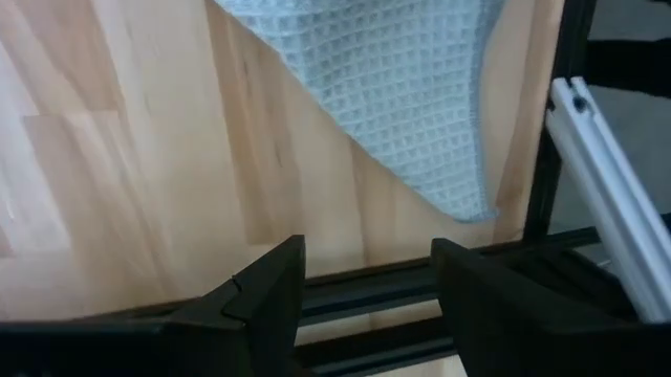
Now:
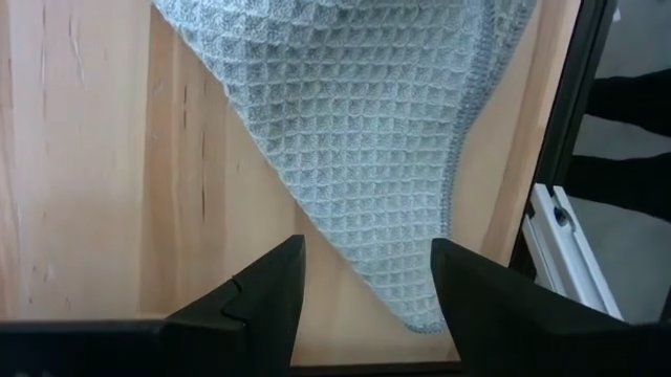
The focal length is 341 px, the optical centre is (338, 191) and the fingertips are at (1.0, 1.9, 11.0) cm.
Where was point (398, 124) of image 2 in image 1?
[424, 53]
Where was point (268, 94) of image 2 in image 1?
[318, 54]
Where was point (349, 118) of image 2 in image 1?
[383, 58]
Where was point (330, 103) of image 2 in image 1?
[366, 48]
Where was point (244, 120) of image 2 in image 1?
[301, 79]
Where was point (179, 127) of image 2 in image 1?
[246, 95]
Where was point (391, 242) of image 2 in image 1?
[433, 155]
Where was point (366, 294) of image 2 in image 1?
[417, 199]
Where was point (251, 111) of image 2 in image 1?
[306, 71]
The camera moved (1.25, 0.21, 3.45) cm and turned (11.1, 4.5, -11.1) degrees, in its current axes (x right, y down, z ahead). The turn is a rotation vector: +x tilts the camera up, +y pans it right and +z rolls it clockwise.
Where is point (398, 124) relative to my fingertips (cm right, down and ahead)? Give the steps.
Same point in image 1: (424, 53)
Lens distortion: small
Without the rotation = (424, 53) rotated by (-11.1, -4.5, 11.1) degrees = (409, 141)
Disparity in y = 141 - 124 = 17 px
Pixels from centre = 141 - 191 = -50 px
Depth = (focal length × move down - pixels from centre × move ahead) / disparity = (341 × 0.21 - (-50) × 3.45) / 17 = (71.61 - (-172.5)) / 17 = 244.11 / 17 = 14.4 cm
Right of the camera = (x - centre x) × depth / focal length = (398 - 338) × 14.4 / 341 = 2.5 cm
Down from the camera = (y - centre y) × depth / focal length = (124 - 191) × 14.4 / 341 = -2.8 cm
From the fingertips = (right, down, depth) - fingertips = (2.5, -2.8, 14.4) - (1.0, 1.9, 11.0) = (1.5, -4.7, 3.4) cm
Between the fingers? no
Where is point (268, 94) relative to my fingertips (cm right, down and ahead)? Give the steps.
Same point in image 1: (318, 54)
Lens distortion: small
Without the rotation = (318, 54) rotated by (-11.1, -4.5, 11.1) degrees = (312, 122)
Disparity in x = 312 - 268 = 44 px
Pixels from centre = 312 - 338 = -26 px
Depth = (focal length × move right - pixels from centre × move ahead) / disparity = (341 × 1.25 - (-26) × 3.45) / 44 = (426.25 - (-89.7)) / 44 = 515.95 / 44 = 11.7 cm
Right of the camera = (x - centre x) × depth / focal length = (268 - 338) × 11.7 / 341 = -2.4 cm
Down from the camera = (y - centre y) × depth / focal length = (94 - 191) × 11.7 / 341 = -3.3 cm
From the fingertips = (right, down, depth) - fingertips = (-2.4, -3.3, 11.7) - (1.0, 1.9, 11.0) = (-3.4, -5.2, 0.7) cm
Between the fingers? no
